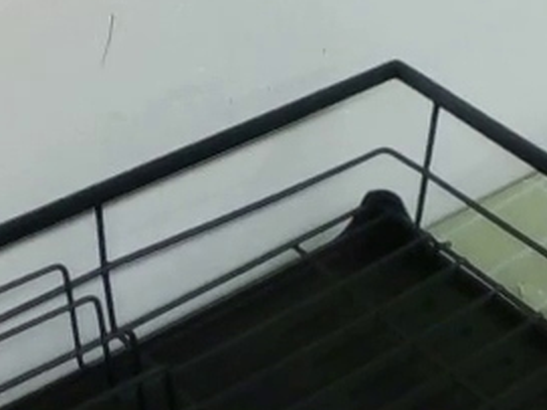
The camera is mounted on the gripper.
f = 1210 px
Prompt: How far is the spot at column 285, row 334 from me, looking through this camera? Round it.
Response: 69cm

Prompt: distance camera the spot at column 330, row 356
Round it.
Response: 68cm

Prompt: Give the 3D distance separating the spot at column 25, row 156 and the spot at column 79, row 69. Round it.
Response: 5cm

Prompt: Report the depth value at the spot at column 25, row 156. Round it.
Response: 60cm

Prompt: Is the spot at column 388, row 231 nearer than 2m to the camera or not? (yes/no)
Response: Yes

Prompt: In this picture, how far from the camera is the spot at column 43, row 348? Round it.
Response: 66cm

